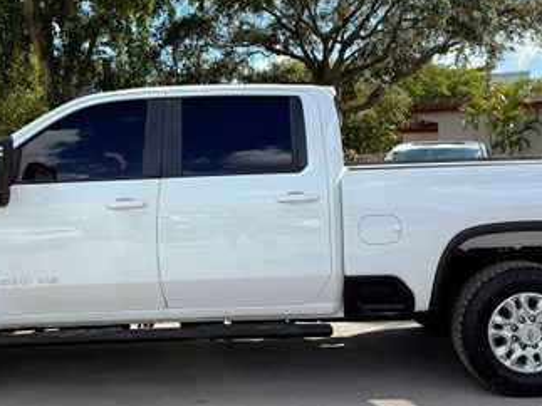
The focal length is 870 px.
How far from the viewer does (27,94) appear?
24.4 metres

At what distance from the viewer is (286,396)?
5.80 meters

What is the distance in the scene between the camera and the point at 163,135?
18.8 feet

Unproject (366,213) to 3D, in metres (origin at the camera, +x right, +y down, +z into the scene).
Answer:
(0.61, 0.07, 5.63)

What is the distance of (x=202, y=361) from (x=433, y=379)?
5.72 feet

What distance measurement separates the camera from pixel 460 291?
19.4ft

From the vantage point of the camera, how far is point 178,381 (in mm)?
6195

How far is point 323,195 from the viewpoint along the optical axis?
5622mm

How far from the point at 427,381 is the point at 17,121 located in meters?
20.8

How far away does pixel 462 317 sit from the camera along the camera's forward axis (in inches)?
225

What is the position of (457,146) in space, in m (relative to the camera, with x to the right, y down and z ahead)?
(3.26, -0.99, 15.48)

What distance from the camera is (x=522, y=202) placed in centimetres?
566

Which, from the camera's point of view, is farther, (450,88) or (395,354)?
(450,88)

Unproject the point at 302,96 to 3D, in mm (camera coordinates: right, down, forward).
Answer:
(215, -725, 5911)

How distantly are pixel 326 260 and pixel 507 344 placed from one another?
1.29 meters

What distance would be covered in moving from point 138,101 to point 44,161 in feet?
2.44

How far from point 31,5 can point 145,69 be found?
14.8 ft

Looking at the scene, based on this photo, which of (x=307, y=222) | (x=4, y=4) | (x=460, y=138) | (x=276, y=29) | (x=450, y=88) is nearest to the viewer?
(x=307, y=222)

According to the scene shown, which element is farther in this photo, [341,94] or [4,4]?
[341,94]

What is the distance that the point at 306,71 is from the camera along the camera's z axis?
114 ft

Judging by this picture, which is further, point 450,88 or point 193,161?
point 450,88

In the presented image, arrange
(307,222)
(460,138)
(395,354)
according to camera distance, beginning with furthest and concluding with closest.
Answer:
1. (460,138)
2. (395,354)
3. (307,222)

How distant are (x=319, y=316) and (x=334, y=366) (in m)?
0.93
